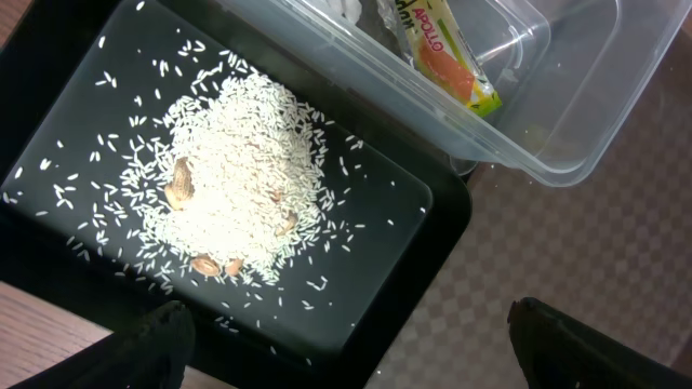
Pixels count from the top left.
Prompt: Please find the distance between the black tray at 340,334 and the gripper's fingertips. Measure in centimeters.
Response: roughly 18.6 cm

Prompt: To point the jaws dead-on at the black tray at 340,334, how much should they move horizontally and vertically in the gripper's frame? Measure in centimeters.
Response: left 0.6 cm, down 14.0 cm

